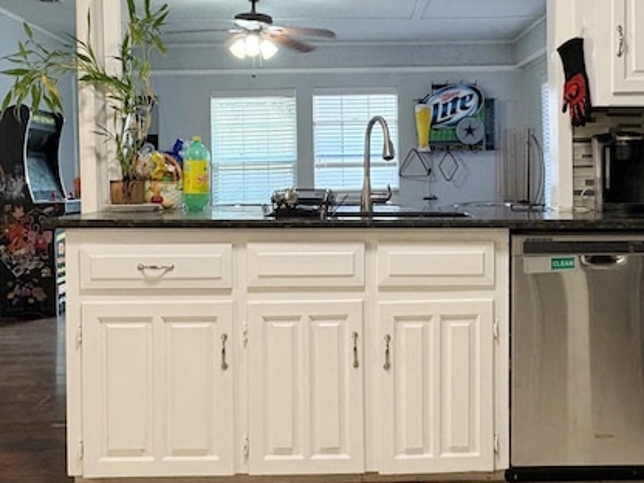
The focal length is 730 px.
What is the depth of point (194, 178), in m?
3.002
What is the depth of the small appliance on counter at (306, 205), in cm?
268.2
